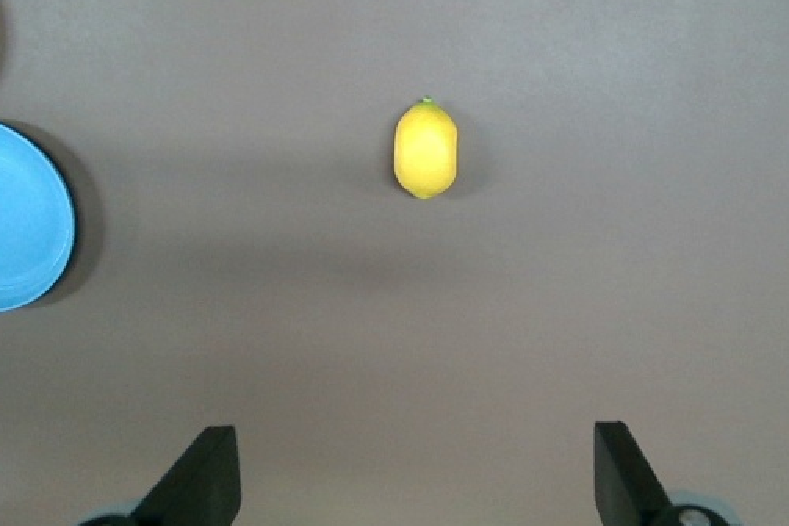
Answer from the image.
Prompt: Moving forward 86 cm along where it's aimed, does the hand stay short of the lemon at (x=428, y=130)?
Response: No.

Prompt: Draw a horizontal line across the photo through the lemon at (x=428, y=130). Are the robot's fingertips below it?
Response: Yes.

